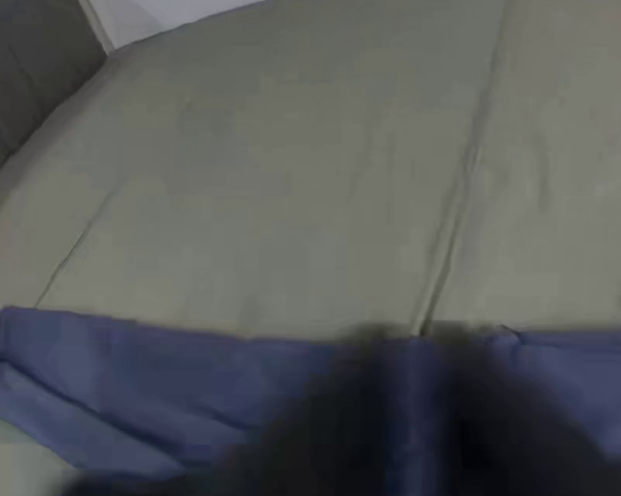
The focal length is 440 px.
The point at (434, 260) — depth? (Unit: cm) Round it. Just the number.
36

Along the viewing direction, how far away is the point at (560, 283)? (Unit: cm) Round it. Just the number.
30

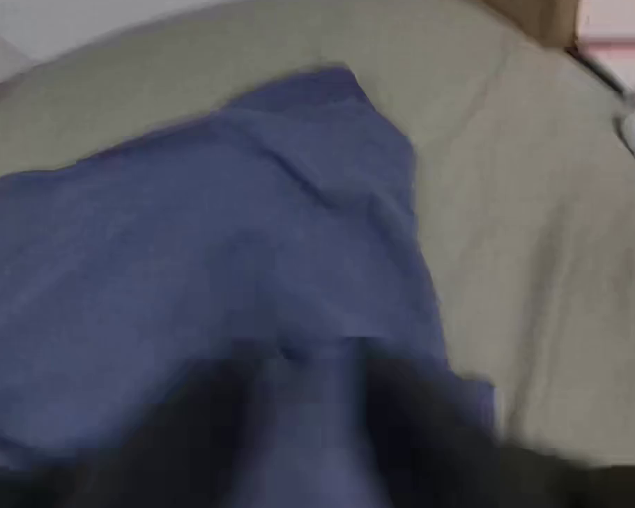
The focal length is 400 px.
The point at (369, 8) — depth? (Unit: cm) Round it. Just the number.
68

Along the viewing direction, how far away is the point at (47, 174)? (Unit: cm) Round it. Just the number.
46

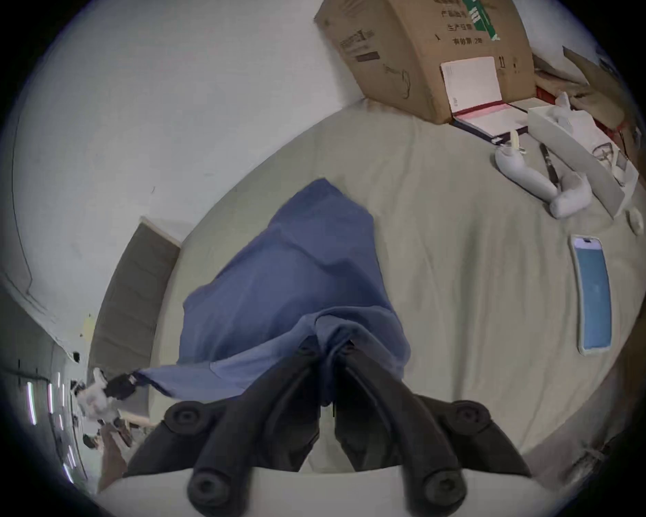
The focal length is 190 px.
The point at (351, 187) — depth? (Unit: cm) Round it. Just the number.
40

Along the viewing direction, how far away is the point at (157, 224)? (Unit: cm) Round it. Just the number.
103

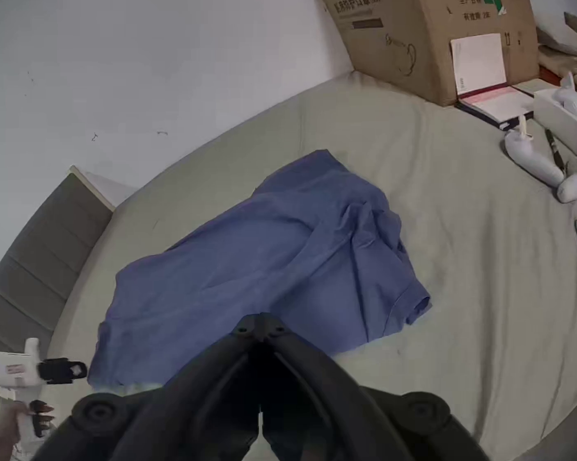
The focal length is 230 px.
The point at (369, 289) — depth? (Unit: cm) Round it. Just the number.
22

Along the viewing direction, how far away is the point at (64, 119)? (Unit: cm) Round it. Just the number.
71

